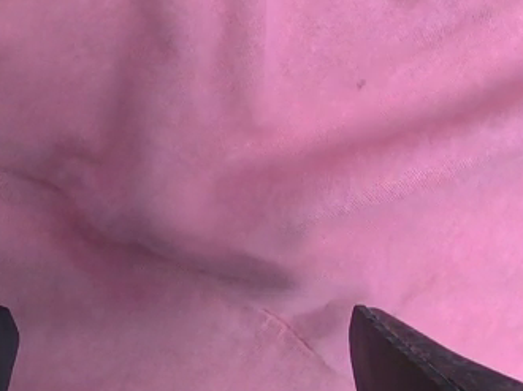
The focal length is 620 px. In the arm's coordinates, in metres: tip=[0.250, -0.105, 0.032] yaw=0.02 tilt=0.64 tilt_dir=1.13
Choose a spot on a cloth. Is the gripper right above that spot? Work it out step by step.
Cloth: pixel (209, 108)
Going straight down, the gripper lands at: (159, 288)
Offset right in the image ≈ 0.014 m
Offset up in the image ≈ 0.048 m
Image right, in the arm's axes = (cos(yaw), sin(yaw)) = (cos(0.02), sin(0.02)) = (1.000, 0.020)
Image up, in the arm's axes = (-sin(yaw), cos(yaw)) = (-0.020, 1.000)
Move = offset right × image right + offset up × image up = 0.014 × (1.000, 0.020) + 0.048 × (-0.020, 1.000) = (0.013, 0.048) m
New position = tip + move = (0.250, -0.105) + (0.013, 0.048) = (0.263, -0.057) m
Length of the move = √(0.013² + 0.048²) = 0.050 m
Lined up (within 0.02 m)? 0.050 ≥ 0.02, so no
